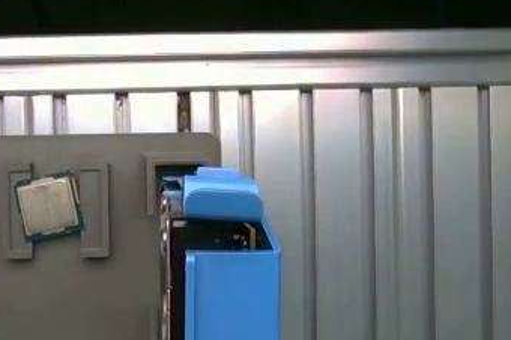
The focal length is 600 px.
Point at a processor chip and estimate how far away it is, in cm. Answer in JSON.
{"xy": [47, 199], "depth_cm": 36.1}
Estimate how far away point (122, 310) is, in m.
0.38
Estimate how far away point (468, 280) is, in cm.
39.5
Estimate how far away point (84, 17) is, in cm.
120.4
